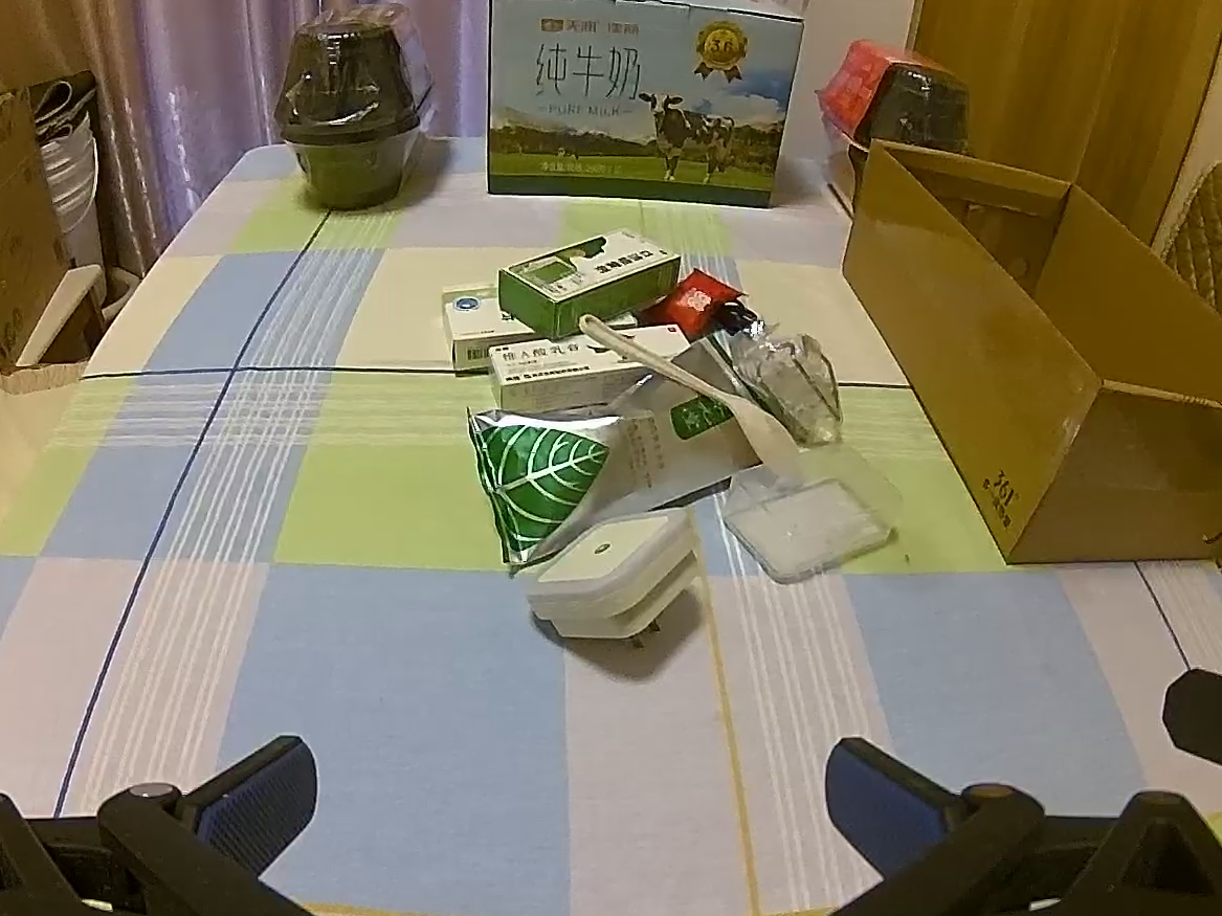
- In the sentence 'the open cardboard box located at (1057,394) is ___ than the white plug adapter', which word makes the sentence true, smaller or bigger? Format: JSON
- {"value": "bigger"}
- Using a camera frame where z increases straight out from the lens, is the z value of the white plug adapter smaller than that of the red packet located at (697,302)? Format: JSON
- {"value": "yes"}
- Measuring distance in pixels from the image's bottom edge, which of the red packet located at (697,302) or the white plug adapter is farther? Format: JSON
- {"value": "the red packet"}
